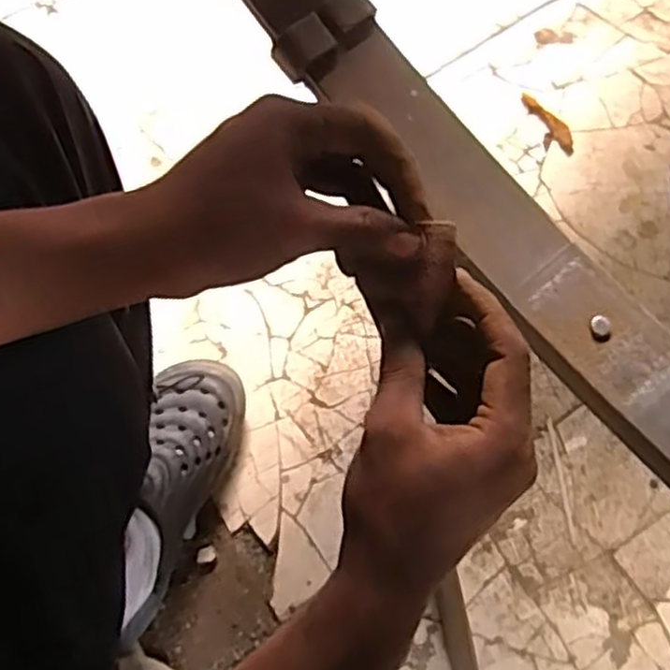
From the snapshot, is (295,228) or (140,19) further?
(140,19)

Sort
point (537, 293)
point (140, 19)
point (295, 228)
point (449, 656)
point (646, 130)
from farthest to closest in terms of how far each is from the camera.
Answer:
point (140, 19)
point (646, 130)
point (449, 656)
point (537, 293)
point (295, 228)

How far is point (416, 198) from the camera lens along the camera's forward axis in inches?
13.03

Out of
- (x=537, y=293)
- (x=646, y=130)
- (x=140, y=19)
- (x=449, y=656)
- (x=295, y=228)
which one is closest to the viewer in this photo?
(x=295, y=228)

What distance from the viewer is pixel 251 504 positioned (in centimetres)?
70.0

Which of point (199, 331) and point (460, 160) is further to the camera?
point (199, 331)

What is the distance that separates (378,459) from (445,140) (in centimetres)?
25.4

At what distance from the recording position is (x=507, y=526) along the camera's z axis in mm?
659

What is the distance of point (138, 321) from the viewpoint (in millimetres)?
509

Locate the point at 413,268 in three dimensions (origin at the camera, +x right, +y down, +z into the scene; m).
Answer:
(0.037, -0.032, 0.343)

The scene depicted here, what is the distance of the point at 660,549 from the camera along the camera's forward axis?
62.6cm

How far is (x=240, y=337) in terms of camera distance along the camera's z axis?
0.759 m

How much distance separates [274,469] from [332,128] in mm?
447

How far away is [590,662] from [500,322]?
411 mm

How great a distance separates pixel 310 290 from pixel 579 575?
37.5cm

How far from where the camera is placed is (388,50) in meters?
0.485

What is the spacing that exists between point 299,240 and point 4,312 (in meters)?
0.124

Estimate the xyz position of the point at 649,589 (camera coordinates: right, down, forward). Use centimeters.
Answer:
(27.1, 21.8, 61.8)

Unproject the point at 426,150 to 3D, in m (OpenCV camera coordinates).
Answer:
(0.062, -0.125, 0.486)

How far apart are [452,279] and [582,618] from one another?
415 millimetres

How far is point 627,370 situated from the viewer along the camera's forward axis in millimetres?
444

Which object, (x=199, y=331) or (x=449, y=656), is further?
(x=199, y=331)

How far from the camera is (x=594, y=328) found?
45.0cm
